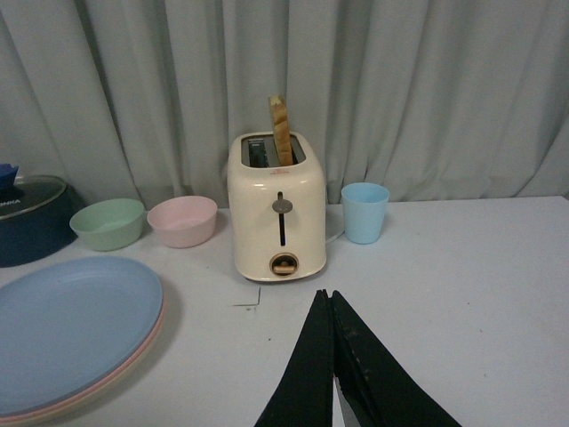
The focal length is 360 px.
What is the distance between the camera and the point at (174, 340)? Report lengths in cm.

42.2 centimeters.

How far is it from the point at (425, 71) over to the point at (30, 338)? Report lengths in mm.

673 millimeters.

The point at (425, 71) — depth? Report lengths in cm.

56.6 centimeters.

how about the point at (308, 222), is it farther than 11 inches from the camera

Yes.

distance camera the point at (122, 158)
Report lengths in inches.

24.8 inches.

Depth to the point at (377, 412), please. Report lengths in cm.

6.1 centimeters.

